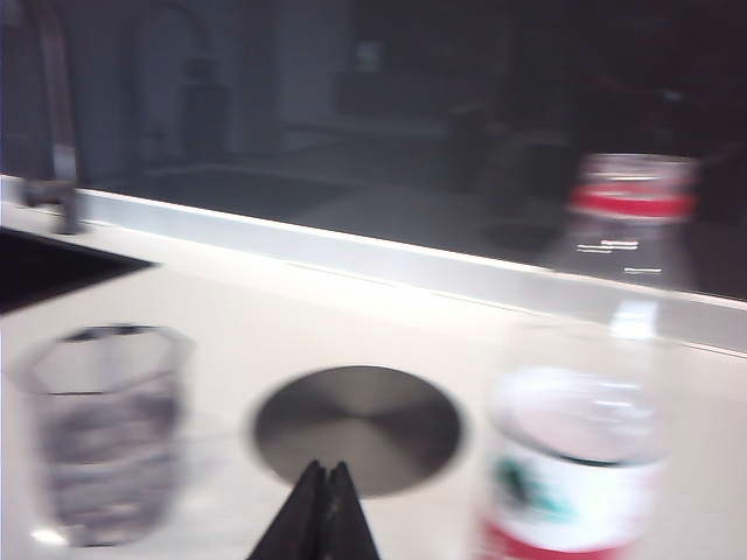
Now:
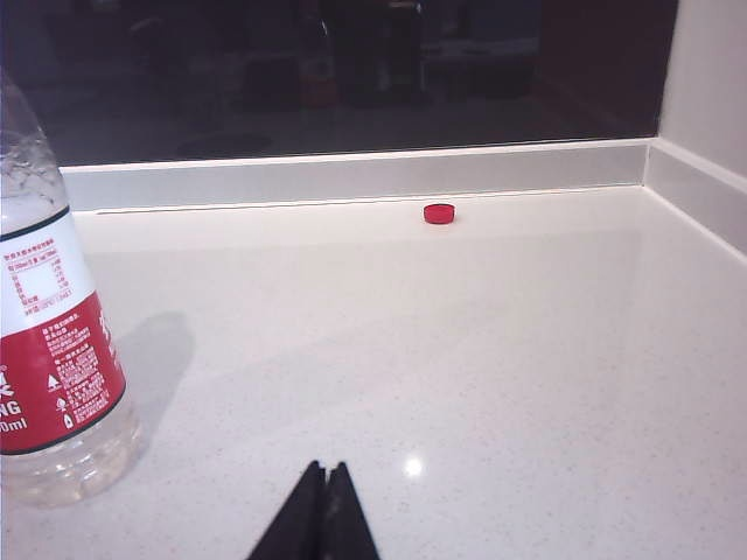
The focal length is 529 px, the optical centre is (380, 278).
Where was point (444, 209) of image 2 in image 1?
out of view
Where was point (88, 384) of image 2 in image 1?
out of view
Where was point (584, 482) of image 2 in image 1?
out of view
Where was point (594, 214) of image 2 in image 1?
out of view
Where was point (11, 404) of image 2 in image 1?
out of view
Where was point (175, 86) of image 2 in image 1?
[536, 198]
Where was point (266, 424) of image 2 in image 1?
out of view
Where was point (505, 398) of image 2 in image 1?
out of view
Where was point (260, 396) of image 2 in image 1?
out of view
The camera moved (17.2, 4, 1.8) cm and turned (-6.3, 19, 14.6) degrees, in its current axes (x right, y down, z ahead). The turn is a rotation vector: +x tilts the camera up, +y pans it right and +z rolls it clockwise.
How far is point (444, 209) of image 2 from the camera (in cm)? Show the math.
Match in image 1: out of view, so can't triangulate
Estimated depth ≈ 56.9 cm
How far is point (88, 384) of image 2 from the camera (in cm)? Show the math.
Match in image 1: out of view, so can't triangulate
Estimated depth ≈ 23.1 cm
